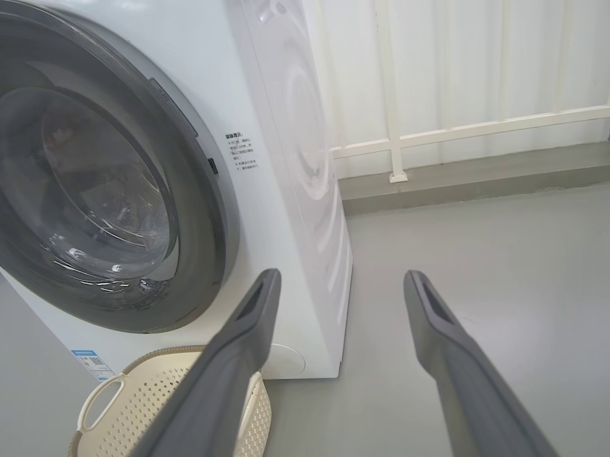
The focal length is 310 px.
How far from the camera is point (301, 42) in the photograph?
0.652 metres

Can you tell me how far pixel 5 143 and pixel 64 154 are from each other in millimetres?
97

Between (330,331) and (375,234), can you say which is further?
(375,234)

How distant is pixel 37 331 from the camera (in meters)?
1.116

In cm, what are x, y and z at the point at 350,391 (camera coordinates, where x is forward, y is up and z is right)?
(59.8, -32.9, 8.9)

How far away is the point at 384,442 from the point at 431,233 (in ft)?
2.378

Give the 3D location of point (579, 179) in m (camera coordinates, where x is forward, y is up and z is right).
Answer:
(1.072, 0.188, 1.016)

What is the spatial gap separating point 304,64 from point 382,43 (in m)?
0.697

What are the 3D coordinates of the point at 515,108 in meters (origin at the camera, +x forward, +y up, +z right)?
(1.180, 0.476, 0.823)

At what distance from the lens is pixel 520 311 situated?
2.160ft

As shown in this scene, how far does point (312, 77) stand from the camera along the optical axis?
2.337 ft

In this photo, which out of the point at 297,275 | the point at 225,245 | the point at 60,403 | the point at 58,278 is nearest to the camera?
the point at 225,245

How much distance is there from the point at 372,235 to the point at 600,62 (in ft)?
3.375

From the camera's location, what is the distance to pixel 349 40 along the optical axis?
122.8 centimetres

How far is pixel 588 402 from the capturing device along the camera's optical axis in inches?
17.82

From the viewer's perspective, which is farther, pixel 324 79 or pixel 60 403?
pixel 324 79

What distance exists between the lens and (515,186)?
3.722 feet

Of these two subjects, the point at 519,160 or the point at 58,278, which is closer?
the point at 58,278

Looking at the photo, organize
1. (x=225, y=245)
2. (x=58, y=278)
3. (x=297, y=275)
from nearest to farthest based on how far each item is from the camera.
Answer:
(x=225, y=245)
(x=297, y=275)
(x=58, y=278)

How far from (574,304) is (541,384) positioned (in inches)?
9.87

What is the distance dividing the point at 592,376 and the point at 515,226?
568 millimetres

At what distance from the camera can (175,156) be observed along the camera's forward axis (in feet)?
1.250

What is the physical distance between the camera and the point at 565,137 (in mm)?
1242
